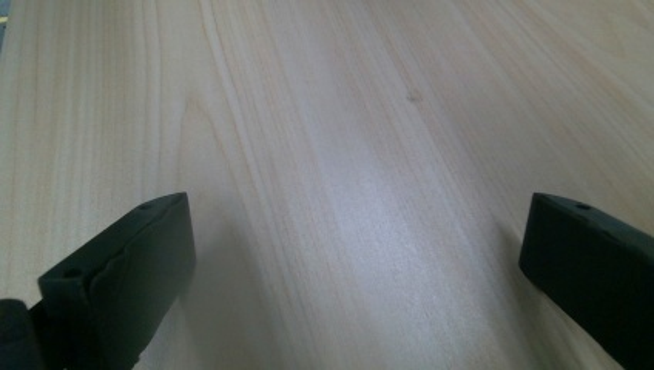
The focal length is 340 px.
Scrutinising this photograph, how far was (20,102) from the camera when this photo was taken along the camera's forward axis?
0.123 meters

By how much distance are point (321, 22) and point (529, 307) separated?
0.129 m

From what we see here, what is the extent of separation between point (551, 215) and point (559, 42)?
103 mm

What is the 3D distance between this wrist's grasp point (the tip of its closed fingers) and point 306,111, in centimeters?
3.8

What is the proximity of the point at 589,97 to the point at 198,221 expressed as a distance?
146 mm

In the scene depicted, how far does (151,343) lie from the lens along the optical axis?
8.6 centimetres

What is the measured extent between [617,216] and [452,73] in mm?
73

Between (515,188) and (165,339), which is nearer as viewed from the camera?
(165,339)

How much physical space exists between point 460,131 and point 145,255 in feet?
0.338

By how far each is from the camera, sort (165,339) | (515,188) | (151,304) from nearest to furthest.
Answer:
(151,304)
(165,339)
(515,188)

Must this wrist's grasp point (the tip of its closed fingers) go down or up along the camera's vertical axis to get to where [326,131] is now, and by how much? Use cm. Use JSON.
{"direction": "up", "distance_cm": 2.5}

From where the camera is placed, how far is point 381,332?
0.088m

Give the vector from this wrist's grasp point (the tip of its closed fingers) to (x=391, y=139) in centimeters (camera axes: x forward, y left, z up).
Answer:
(0.3, -1.3, 2.2)

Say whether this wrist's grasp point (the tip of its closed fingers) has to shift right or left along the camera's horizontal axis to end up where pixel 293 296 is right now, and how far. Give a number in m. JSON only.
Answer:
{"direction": "left", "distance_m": 0.018}

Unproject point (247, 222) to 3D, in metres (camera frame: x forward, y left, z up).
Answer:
(0.102, 0.024, -0.012)

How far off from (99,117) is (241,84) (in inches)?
2.05

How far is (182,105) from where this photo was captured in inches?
4.82

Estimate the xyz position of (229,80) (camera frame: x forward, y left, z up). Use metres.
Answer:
(0.128, 0.037, 0.040)

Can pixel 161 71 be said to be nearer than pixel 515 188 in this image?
No

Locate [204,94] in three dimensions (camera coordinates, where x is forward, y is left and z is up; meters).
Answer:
(0.125, 0.046, 0.034)

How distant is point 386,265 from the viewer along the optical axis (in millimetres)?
96

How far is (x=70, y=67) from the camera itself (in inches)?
5.18

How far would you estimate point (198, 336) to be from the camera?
87mm

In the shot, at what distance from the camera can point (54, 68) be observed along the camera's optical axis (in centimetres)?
13.1

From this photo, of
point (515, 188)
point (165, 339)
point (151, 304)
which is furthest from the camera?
point (515, 188)

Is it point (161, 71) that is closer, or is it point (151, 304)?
point (151, 304)

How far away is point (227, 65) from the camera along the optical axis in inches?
5.18
